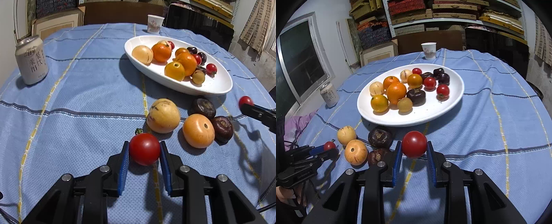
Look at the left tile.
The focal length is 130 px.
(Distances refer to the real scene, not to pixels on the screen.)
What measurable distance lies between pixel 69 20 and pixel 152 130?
1.413 meters

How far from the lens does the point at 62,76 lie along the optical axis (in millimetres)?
209

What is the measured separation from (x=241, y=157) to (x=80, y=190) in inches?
8.24

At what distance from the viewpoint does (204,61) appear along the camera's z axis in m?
0.291

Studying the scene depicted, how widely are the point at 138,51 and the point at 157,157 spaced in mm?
196

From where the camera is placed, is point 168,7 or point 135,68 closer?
point 135,68

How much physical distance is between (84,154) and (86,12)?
4.642 feet

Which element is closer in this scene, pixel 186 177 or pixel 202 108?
pixel 186 177

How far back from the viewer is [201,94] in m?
0.177

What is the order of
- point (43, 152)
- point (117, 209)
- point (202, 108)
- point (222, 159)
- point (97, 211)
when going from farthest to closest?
point (202, 108) → point (222, 159) → point (43, 152) → point (117, 209) → point (97, 211)

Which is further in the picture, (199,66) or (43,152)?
(199,66)

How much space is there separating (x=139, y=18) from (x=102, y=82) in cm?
127.8

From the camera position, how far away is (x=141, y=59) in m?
0.229

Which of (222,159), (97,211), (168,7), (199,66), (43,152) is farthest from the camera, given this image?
(168,7)

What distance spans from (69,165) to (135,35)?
0.476 m

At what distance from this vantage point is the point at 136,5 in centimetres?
96.5

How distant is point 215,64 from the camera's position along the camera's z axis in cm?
28.6

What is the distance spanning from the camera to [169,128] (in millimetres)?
137

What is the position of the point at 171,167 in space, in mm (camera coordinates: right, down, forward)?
(23, 39, 81)

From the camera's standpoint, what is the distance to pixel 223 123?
154 mm

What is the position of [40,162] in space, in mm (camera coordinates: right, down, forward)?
(-113, 57, 105)

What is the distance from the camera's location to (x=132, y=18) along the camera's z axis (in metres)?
1.067

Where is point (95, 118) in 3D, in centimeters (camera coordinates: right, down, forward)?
(-5.6, 0.8, 15.9)
